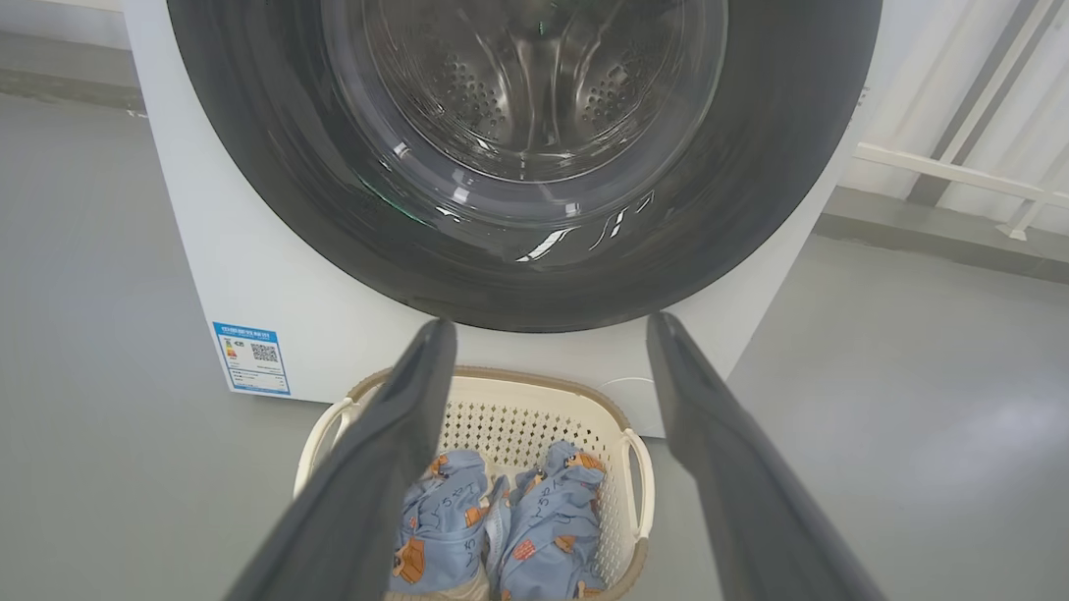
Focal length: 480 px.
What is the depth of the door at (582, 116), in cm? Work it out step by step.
Physical size ≈ 47.8 cm
Opposite edges: (208, 116), (849, 116)
Size in pixels = 849 - 208 = 641 px
Distance from the camera = focal length * physical size / size in pixels = 480 * 47.8 / 641 = 35.8 cm
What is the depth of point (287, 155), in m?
0.379
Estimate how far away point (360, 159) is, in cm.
40.0
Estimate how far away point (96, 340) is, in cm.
62.0
